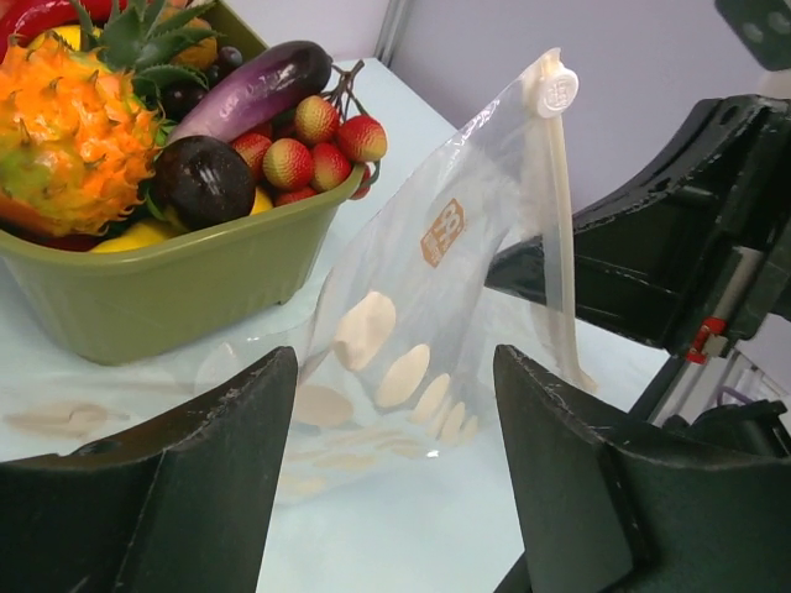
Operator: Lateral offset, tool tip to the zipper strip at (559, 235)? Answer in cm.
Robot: right: 6.5 centimeters
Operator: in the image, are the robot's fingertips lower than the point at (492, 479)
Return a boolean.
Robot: false
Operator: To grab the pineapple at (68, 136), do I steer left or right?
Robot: left
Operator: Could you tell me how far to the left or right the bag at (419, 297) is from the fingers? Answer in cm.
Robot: right: 1.1 centimeters
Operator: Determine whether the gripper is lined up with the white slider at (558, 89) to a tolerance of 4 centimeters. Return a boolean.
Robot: false
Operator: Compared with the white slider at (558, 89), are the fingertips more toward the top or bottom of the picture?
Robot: bottom
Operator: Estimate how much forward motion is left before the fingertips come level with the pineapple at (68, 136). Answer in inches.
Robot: 5.8 inches
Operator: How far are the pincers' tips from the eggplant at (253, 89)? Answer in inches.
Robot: 11.5 inches
